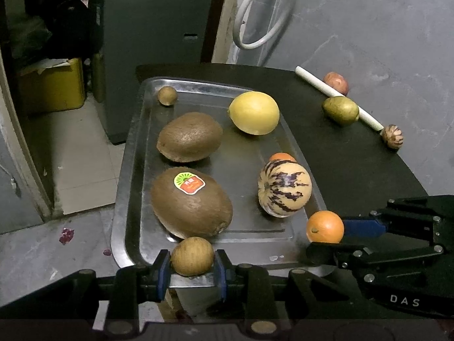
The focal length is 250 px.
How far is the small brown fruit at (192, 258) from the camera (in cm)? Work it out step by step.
True size ≈ 2.7 cm
Edges: (192, 236), (192, 276)
Size in pixels = 276 - 236 = 40 px
Distance = focal length * true size / size in pixels = 250 * 2.7 / 40 = 16.9 cm
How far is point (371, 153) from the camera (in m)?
0.358
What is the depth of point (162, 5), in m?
0.782
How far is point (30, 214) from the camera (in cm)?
88.9
